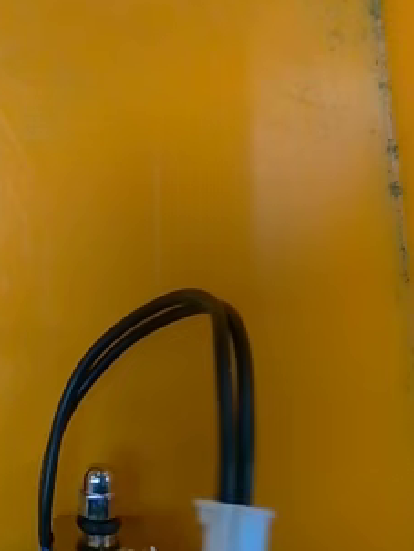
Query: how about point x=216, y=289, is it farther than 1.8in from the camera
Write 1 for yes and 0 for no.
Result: 1
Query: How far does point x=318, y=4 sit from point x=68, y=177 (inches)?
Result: About 1.9in
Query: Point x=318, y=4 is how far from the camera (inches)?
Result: About 4.6in
